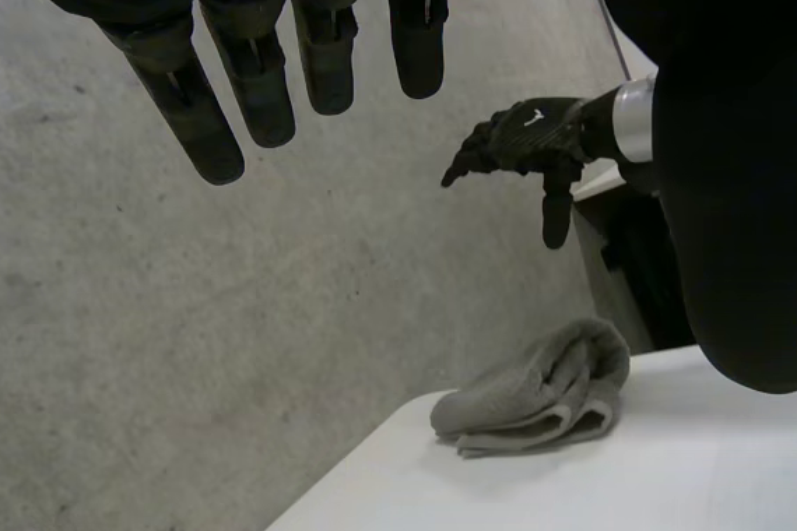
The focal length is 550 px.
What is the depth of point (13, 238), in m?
0.58
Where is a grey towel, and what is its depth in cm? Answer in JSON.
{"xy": [539, 393], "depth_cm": 56.8}
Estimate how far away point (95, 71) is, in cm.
68.3
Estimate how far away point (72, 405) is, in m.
0.58
